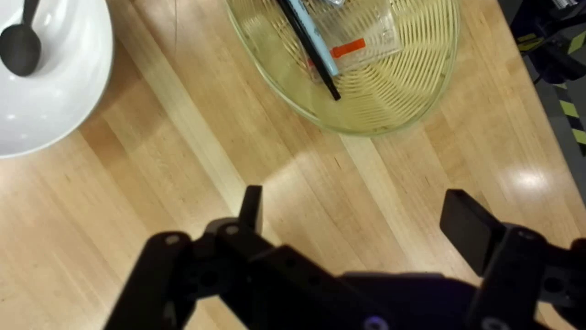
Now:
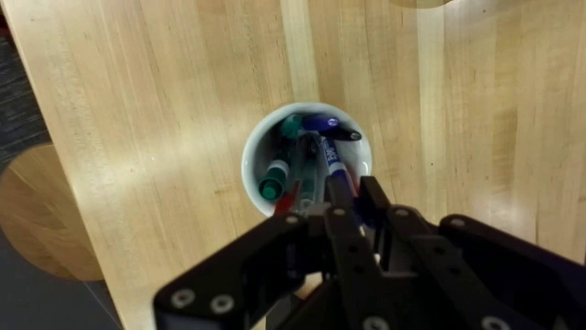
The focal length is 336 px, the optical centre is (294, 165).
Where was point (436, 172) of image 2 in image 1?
hidden
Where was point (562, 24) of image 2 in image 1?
[487, 109]
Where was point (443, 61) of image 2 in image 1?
[393, 182]
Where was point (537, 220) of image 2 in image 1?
hidden
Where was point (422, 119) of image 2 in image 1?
[398, 238]
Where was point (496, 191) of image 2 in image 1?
hidden
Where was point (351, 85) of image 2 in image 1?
[317, 236]
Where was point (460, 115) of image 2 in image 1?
[432, 220]
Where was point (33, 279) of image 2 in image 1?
out of view
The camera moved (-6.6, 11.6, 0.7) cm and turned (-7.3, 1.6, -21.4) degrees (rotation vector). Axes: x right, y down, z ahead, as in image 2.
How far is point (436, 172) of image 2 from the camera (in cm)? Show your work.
In image 1: hidden, so can't triangulate
Estimated depth ≈ 38.5 cm
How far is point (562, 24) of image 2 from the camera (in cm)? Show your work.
In image 1: (487, 109)
Lens distortion: small
With the camera's turn undone = (487, 109) rotated by (7.3, -1.6, 21.4) degrees = (493, 140)
Parallax in y = 140 - 24 = 116 px
Pixels from centre = 140 - 165 = -25 px
Depth = (focal length · move down - pixels from centre · move ahead) / parallax = (336 · 11.6 - (-25) · 0.7) / 116 = (3897.6 - (-17.5)) / 116 = 3915.1 / 116 = 33.8 cm
